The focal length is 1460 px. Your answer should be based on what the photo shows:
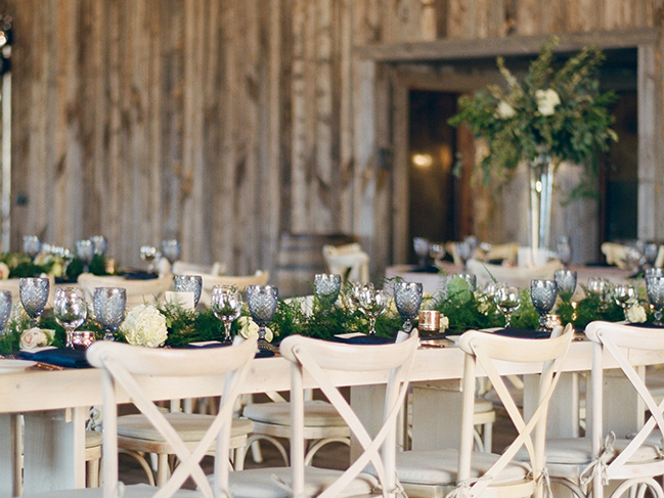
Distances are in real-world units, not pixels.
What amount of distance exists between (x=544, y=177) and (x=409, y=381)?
5.38 m

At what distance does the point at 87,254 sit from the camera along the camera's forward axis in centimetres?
766

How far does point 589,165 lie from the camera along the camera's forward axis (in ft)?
39.7

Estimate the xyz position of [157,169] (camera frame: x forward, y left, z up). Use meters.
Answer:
(12.82, 1.54, 0.70)

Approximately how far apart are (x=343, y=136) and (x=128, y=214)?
92.5 inches

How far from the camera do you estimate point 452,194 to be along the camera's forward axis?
41.6ft

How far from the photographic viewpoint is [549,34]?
1059cm

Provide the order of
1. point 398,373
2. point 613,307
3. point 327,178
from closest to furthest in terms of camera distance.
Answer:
point 398,373, point 613,307, point 327,178

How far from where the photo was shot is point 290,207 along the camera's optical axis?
12.1 meters

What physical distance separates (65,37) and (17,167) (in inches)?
53.2

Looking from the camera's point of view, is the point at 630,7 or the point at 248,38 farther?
the point at 248,38

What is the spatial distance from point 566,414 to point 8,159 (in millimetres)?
9663

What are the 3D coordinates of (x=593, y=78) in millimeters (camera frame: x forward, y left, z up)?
(11761, -2066, 1348)

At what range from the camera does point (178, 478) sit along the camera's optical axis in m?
3.22

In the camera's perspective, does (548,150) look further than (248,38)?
No

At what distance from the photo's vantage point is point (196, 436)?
4371 mm

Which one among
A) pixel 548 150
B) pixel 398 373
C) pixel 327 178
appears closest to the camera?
pixel 398 373

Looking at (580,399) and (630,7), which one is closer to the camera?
(580,399)

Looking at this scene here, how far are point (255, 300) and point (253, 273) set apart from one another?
8.11 metres

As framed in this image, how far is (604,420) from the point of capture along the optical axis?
211 inches

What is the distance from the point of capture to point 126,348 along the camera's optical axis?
317 cm

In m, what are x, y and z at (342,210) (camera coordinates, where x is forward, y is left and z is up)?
(11.80, -0.08, 0.31)

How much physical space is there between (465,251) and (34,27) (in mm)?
5977
